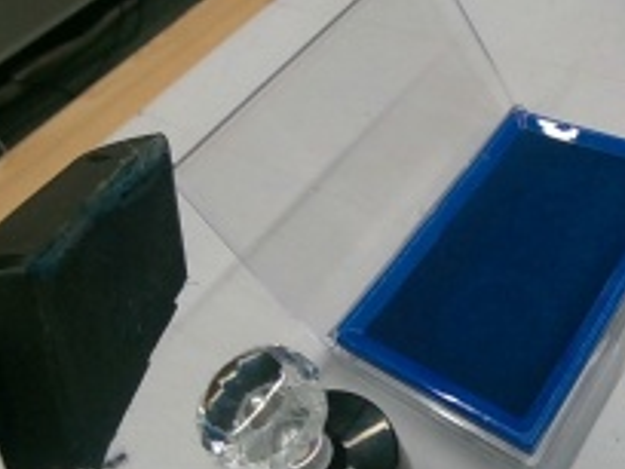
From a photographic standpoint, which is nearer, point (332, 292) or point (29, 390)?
point (29, 390)

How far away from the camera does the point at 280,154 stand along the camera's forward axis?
23.7 centimetres

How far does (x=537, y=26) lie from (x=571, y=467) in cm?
24.0

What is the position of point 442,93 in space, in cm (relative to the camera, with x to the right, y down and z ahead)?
(5.5, -5.9, 27.4)

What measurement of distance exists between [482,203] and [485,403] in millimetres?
85

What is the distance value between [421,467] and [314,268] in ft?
0.262

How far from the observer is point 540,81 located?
12.46 inches

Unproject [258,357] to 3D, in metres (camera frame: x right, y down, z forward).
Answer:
(-0.013, 0.032, 0.176)

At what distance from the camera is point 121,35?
189.8 cm

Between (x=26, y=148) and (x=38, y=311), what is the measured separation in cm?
43.5

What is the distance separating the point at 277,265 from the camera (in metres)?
0.241

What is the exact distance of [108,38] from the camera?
1888 millimetres

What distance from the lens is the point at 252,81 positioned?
1.311 feet

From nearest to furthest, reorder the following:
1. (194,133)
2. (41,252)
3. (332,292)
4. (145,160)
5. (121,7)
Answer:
(41,252)
(145,160)
(332,292)
(194,133)
(121,7)

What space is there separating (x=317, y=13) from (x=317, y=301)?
0.791 feet

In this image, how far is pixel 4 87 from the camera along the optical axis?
172.9 cm

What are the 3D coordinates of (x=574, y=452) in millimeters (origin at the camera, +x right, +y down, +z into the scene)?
(83, 69, 203)

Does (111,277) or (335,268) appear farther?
(335,268)

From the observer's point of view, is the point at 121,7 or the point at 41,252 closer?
the point at 41,252

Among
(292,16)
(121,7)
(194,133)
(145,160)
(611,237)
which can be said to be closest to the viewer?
(145,160)

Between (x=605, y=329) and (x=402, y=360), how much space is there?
6.8 cm

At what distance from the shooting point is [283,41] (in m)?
0.419

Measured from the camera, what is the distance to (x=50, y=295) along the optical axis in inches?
2.88
